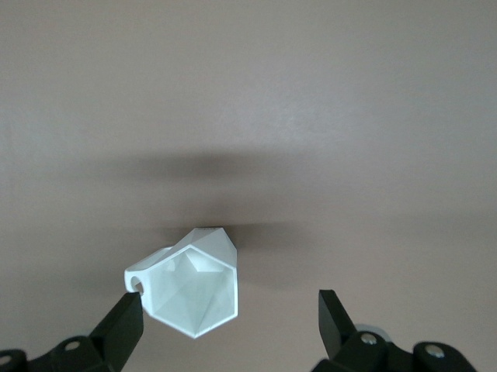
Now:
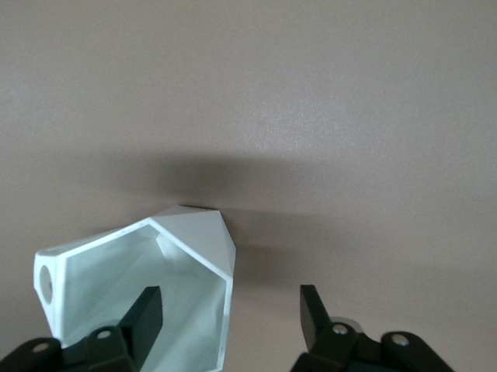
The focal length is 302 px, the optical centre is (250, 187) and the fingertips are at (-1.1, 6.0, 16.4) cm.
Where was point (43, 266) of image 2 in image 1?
[134, 277]
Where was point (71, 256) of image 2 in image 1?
[151, 270]
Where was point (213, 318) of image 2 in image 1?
[227, 293]
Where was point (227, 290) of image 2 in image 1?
[234, 275]
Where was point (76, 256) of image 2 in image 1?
[153, 269]
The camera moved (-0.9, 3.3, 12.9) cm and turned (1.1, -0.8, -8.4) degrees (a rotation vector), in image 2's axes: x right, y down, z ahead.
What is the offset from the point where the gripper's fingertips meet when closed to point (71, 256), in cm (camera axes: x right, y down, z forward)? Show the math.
Match in image 1: (151, 270)
Lens distortion: small
With the camera's turn undone = (151, 270) rotated by (-1.1, 0.8, 8.4) degrees = (144, 261)
Disparity in x = 144 - 71 = 73 px
Pixels from centre = 144 - 250 = -106 px
Depth = (focal length * move right - pixels from centre * move ahead) / disparity = (302 * (-0.9) - (-106) * 12.9) / 73 = (-271.8 - (-1367.4)) / 73 = 1095.6 / 73 = 15.0 cm
Right of the camera: about -9.0 cm
Down from the camera: about 3.5 cm
Offset = (right, down, depth) - fingertips = (-9.0, 3.5, 15.0) - (-1.1, 6.0, 16.4) = (-7.9, -2.5, -1.4) cm
Between the fingers? no
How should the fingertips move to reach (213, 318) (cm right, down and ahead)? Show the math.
Match in image 1: (227, 293)
Lens distortion: small, but the shift is too small to rely on once the turn is undone
Depth: about 16.9 cm
Right of the camera: about -2.1 cm
Down from the camera: about 7.5 cm
Offset = (right, down, depth) - fingertips = (-2.1, 7.5, 16.9) - (-1.1, 6.0, 16.4) = (-1.0, 1.5, 0.5) cm
Between the fingers? maybe
